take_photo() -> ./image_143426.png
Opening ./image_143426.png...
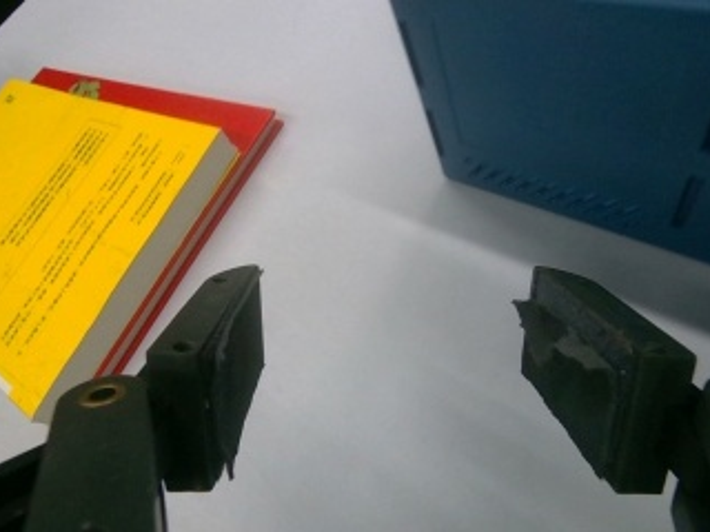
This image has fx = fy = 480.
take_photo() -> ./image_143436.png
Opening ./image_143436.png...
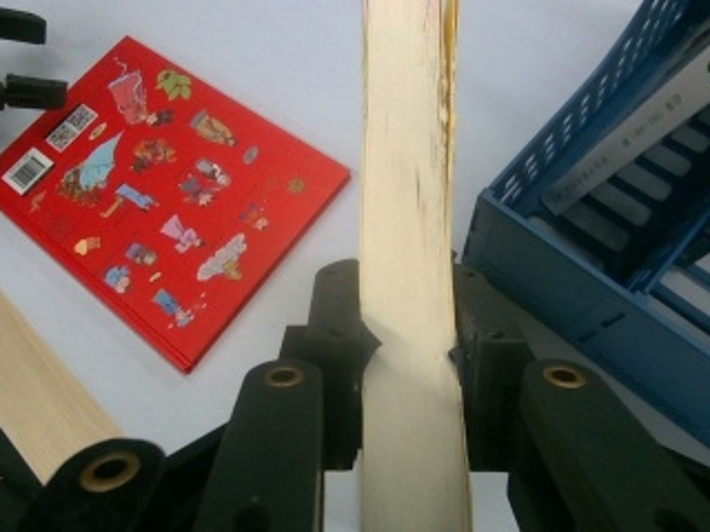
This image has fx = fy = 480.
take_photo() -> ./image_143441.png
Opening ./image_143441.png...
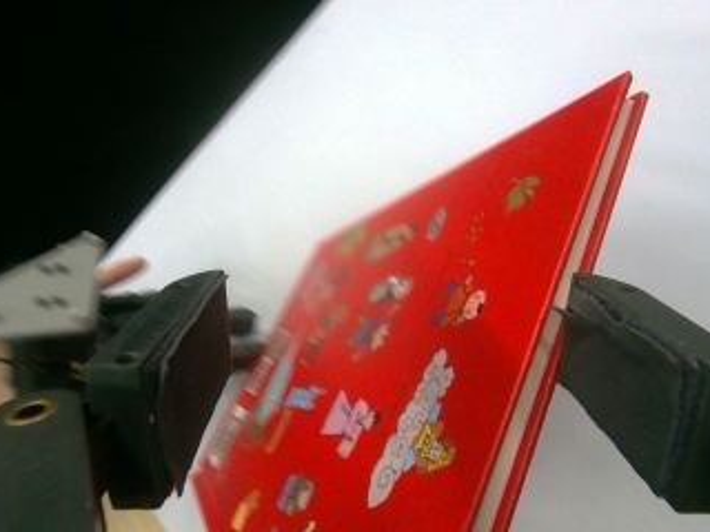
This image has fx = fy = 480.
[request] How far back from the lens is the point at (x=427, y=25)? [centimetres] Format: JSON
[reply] {"value_cm": 43.5}
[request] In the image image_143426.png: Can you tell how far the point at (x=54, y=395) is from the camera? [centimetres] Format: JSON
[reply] {"value_cm": 19.4}
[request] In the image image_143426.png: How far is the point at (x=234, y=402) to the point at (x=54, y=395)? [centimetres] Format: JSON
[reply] {"value_cm": 15.6}
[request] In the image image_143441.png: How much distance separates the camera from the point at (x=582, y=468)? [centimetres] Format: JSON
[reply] {"value_cm": 21.4}
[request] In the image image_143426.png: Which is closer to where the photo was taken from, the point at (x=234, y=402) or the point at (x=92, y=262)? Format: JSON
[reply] {"value": "point at (x=234, y=402)"}
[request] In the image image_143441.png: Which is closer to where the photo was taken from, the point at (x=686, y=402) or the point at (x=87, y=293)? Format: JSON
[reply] {"value": "point at (x=686, y=402)"}
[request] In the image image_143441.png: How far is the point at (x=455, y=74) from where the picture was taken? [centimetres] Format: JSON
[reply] {"value_cm": 38.4}
